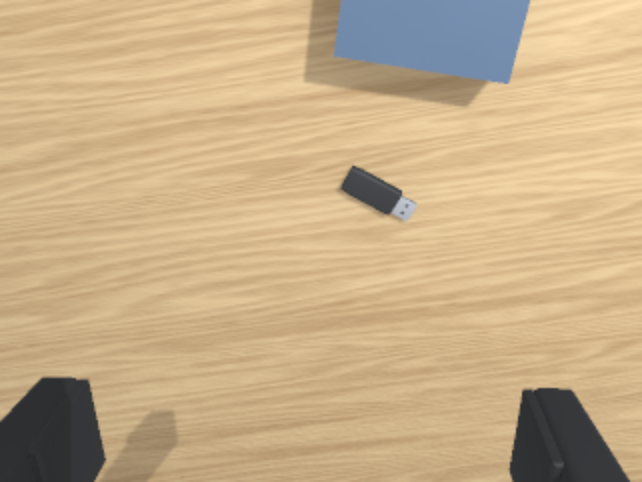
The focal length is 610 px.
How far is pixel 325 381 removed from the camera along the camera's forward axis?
1.424 feet

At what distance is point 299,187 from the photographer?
1.247ft

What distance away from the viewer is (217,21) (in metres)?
0.347

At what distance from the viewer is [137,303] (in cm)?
41.5

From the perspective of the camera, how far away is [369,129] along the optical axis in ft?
1.197

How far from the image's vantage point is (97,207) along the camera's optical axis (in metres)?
0.390

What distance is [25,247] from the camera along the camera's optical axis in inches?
15.86

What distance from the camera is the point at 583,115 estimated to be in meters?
0.356

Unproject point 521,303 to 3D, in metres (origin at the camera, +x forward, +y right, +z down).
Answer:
(0.404, 0.134, 0.042)
